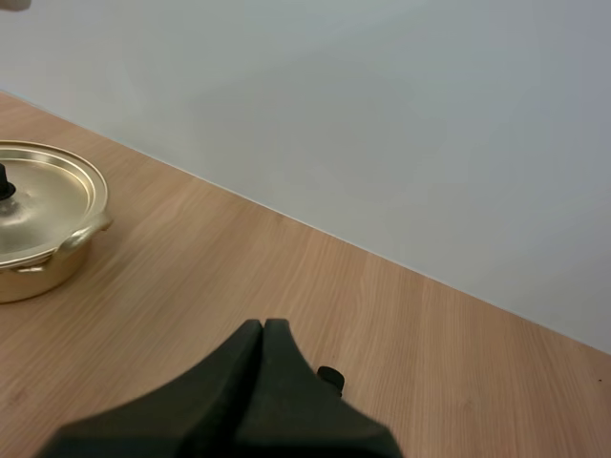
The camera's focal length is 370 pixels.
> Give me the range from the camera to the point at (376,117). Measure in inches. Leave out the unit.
15.9
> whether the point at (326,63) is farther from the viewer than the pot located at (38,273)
Yes
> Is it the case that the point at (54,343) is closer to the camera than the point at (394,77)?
Yes
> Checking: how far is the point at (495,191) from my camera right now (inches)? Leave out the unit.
16.2
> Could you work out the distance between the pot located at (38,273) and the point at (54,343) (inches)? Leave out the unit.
2.4
